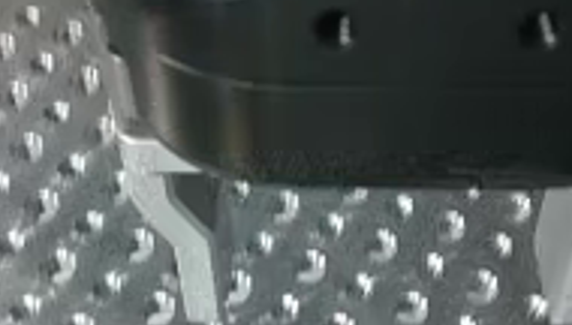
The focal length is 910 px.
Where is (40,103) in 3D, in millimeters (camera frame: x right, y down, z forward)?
(-69, -16, 265)

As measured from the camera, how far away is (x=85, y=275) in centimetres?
23.0

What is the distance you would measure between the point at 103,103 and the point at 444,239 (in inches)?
4.09

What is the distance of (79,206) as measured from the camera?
243 mm

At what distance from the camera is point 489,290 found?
0.229 metres

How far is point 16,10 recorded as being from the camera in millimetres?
288

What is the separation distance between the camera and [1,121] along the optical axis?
0.261m

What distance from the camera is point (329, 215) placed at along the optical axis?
24.4cm

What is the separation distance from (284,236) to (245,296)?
0.021m

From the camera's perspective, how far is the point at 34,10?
0.289 meters

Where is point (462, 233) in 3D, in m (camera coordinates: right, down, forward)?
(0.047, 0.019, 0.241)

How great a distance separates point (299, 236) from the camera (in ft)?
0.785

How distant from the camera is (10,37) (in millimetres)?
281

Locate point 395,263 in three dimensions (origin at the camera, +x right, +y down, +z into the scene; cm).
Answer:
(2.8, 2.6, 23.5)

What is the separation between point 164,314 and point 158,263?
14mm

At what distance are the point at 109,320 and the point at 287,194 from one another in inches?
2.28
